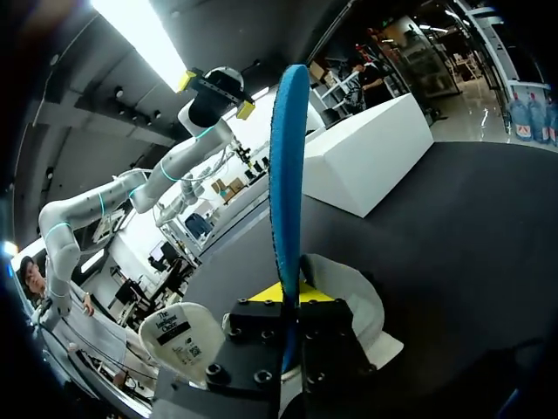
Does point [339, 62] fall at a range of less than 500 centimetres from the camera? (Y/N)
Y
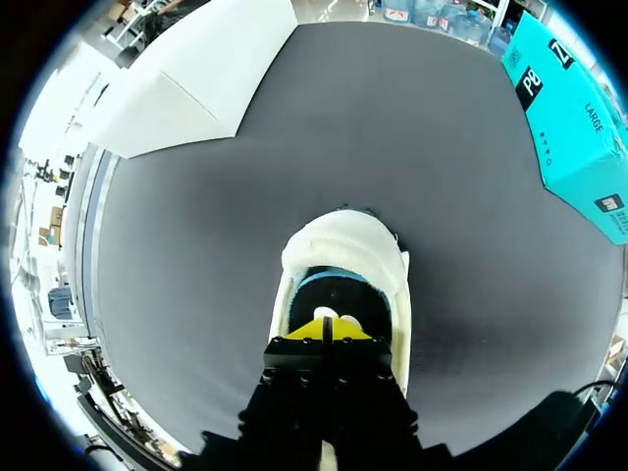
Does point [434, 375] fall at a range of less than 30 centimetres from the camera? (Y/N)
Y
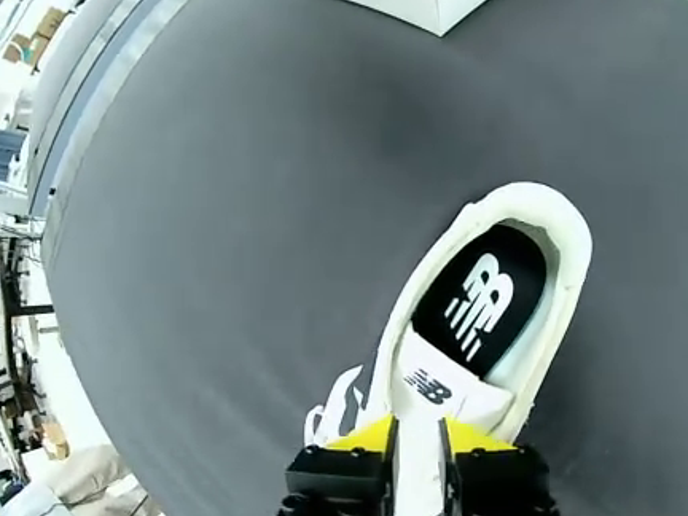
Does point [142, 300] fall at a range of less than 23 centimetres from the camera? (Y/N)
N
